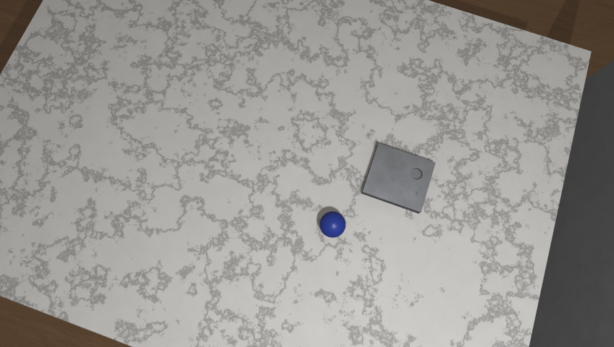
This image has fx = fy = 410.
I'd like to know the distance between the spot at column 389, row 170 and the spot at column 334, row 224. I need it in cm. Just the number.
22
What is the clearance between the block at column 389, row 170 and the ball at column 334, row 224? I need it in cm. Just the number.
8
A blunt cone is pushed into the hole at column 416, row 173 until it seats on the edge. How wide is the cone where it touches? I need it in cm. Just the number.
3
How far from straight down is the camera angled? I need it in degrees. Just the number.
13
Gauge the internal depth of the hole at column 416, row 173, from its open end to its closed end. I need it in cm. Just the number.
1
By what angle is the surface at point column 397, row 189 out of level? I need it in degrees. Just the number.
0
